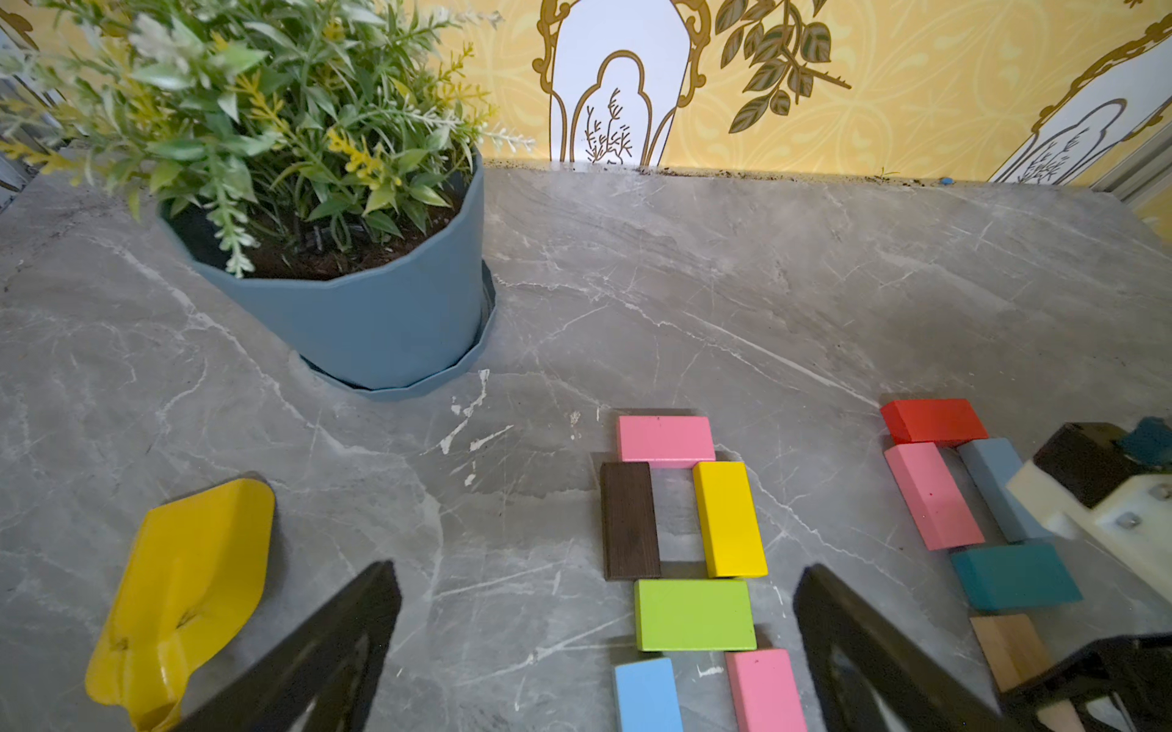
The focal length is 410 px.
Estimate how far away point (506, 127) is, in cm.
41.1
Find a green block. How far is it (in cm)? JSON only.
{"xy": [694, 614], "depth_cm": 21.2}
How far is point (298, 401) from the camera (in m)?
0.26
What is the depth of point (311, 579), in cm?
21.5
